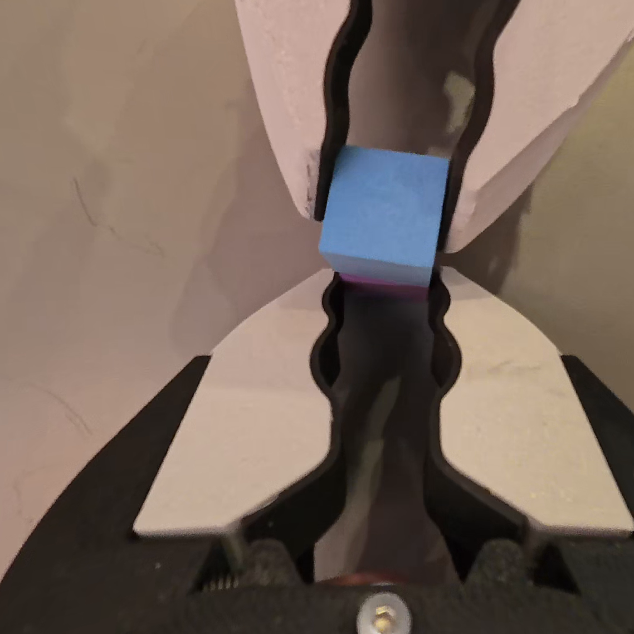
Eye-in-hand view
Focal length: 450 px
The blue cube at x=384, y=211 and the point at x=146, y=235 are 9.5 cm apart.
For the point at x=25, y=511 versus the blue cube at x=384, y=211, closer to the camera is the blue cube at x=384, y=211.
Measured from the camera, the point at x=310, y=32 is 8.3 cm away.
